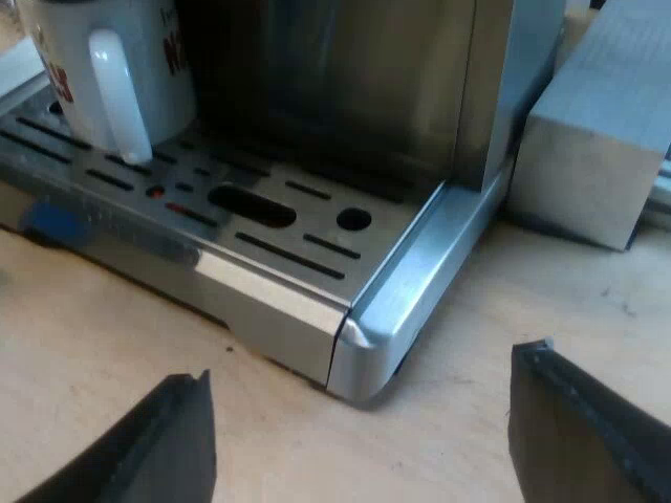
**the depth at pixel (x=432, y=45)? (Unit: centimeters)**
32.1cm

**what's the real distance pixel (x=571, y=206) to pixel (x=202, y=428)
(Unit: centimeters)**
33.5cm

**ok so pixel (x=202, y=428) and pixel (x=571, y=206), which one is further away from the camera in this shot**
pixel (x=571, y=206)

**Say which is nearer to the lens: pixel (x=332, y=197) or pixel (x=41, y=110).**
pixel (x=332, y=197)

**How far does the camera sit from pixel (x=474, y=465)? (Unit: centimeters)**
31.2cm

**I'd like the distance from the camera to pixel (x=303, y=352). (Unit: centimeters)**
31.8cm

